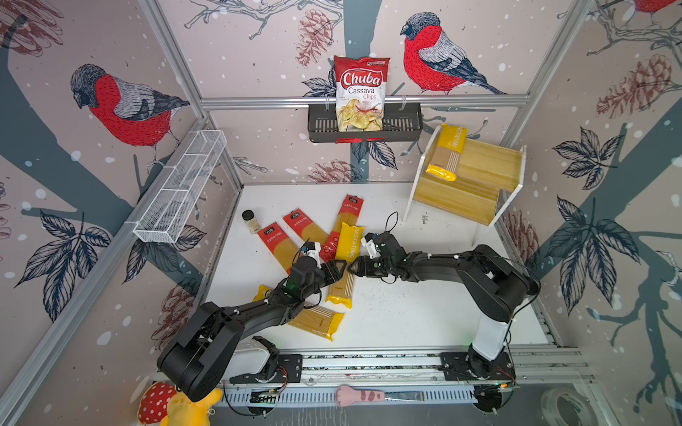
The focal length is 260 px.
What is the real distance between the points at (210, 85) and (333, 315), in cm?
90.1
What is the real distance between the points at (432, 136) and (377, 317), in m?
0.634
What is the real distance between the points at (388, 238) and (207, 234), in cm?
72.6
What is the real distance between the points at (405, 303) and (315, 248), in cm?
35.9
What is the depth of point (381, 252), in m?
0.774
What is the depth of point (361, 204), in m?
1.146
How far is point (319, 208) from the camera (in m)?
1.142
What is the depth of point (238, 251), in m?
1.001
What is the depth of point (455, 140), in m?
0.867
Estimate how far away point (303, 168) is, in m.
1.227
